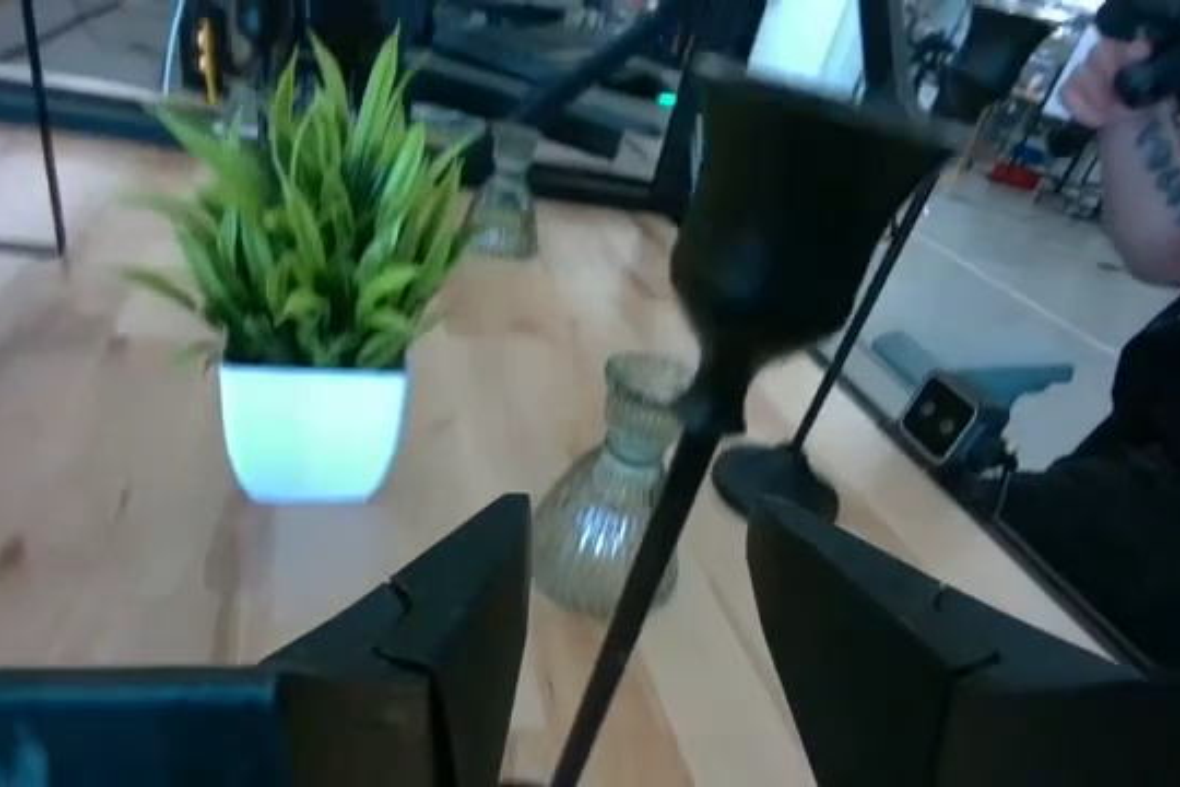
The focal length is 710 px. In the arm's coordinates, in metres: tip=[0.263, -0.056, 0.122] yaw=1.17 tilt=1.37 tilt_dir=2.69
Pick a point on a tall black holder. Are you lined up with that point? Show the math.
Tall black holder: pixel (763, 291)
Going straight down, the gripper lands at: (644, 523)
Error right in the picture ~ 0.001 m
Error up in the picture ~ -0.008 m (as if seen from straight overhead; perspective puts the point's pixel above the landing spot)
Picture right, in the arm's axes = (cos(yaw), sin(yaw)) = (cos(1.17), sin(1.17)) = (0.390, 0.921)
Picture up, in the arm's axes = (-sin(yaw), cos(yaw)) = (-0.921, 0.390)
Move = error right * picture right + error up * picture up = 0.001 * (0.390, 0.921) + (-0.008) * (-0.921, 0.390) = (0.008, -0.002) m
New position = tip + move = (0.263, -0.056) + (0.008, -0.002) = (0.271, -0.058) m
Length of the move = sqrt(0.008**2 + (-0.002)**2) = 0.008 m
Lined up (within 0.02 m)? 0.008 < 0.02, so yes
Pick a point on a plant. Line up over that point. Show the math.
Plant: pixel (317, 230)
Going straight down, the gripper lands at: (644, 523)
Error right in the picture ~ -0.090 m
Error up in the picture ~ 0.130 m
Picture right, in the arm's axes = (cos(yaw), sin(yaw)) = (cos(1.17), sin(1.17)) = (0.390, 0.921)
Picture up, in the arm's axes = (-sin(yaw), cos(yaw)) = (-0.921, 0.390)
Move = error right * picture right + error up * picture up = -0.090 * (0.390, 0.921) + 0.130 * (-0.921, 0.390) = (-0.155, -0.032) m
New position = tip + move = (0.263, -0.056) + (-0.155, -0.032) = (0.108, -0.088) m
Length of the move = sqrt((-0.155)**2 + (-0.032)**2) = 0.158 m
Lined up already (within 0.02 m)? 0.158 >= 0.02, so no
